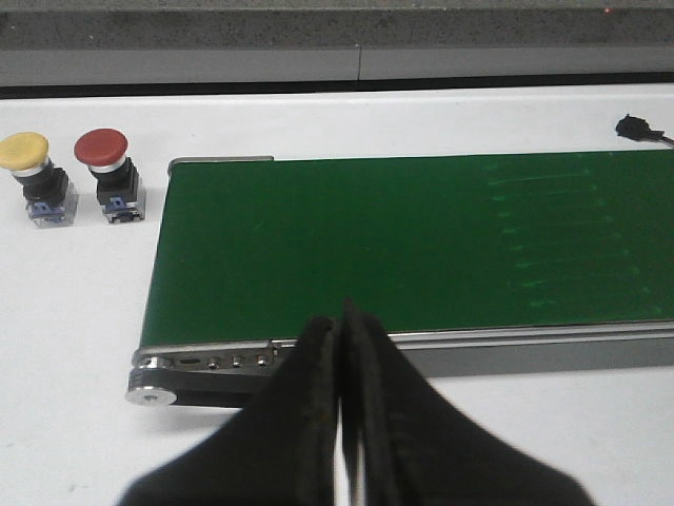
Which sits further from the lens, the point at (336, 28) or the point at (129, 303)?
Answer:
the point at (336, 28)
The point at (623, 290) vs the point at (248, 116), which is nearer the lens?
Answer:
the point at (623, 290)
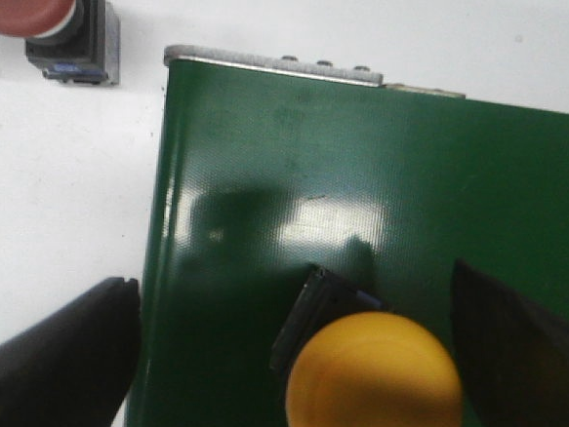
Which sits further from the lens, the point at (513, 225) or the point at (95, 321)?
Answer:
the point at (513, 225)
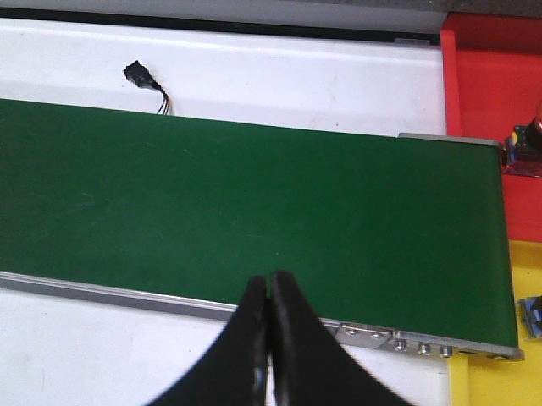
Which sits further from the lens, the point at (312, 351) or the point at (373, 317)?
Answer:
the point at (373, 317)
